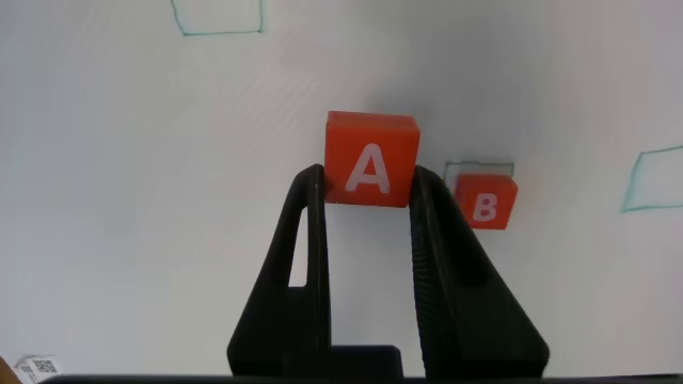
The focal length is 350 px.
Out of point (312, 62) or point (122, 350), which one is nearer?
point (312, 62)

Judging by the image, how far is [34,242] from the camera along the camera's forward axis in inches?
9.15

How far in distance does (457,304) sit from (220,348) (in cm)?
25.8

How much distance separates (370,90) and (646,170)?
16.7 cm

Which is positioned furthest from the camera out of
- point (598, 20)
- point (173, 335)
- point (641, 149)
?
point (173, 335)

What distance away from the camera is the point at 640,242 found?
0.221 m

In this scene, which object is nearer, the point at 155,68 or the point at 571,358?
the point at 155,68

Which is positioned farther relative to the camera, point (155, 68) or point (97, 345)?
point (97, 345)

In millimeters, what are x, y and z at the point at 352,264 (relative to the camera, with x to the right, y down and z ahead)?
(12, 50, 234)

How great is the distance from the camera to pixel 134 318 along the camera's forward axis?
0.865 feet

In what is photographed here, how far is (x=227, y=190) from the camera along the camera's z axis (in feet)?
0.689

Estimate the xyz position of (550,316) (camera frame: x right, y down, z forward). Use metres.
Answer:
(0.160, 0.093, 0.254)

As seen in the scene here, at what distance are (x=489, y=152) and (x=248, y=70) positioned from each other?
13.9cm

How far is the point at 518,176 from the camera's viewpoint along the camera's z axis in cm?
20.1

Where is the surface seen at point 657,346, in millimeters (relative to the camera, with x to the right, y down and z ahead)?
(251, 121, 266)

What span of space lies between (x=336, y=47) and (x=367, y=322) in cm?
19.4

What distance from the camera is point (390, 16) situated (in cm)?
16.4

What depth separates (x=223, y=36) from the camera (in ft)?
0.557

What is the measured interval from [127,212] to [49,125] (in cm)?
6.4

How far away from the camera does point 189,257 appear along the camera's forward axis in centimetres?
23.5

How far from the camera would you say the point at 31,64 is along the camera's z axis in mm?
179

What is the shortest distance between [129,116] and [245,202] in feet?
0.261

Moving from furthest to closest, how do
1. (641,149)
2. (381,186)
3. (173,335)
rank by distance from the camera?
(173,335) > (641,149) > (381,186)
